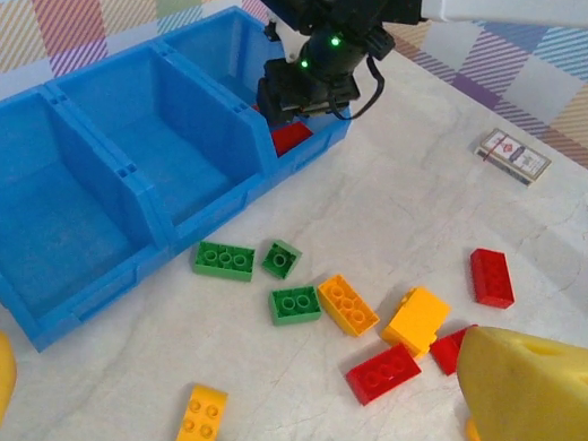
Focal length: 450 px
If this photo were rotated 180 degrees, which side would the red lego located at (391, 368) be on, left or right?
left
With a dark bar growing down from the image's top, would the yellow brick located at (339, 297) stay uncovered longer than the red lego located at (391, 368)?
no
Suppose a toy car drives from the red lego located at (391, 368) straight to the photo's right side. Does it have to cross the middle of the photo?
no
